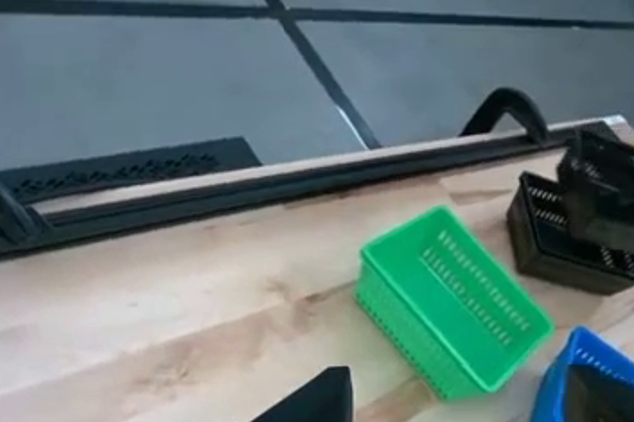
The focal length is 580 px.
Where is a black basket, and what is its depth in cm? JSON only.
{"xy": [555, 257], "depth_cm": 59.9}
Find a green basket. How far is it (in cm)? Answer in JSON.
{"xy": [460, 318], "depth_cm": 55.0}
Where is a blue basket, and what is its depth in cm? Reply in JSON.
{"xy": [588, 351], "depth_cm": 53.2}
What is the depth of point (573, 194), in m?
0.60
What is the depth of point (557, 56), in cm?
316.7
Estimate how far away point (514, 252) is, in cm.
64.8
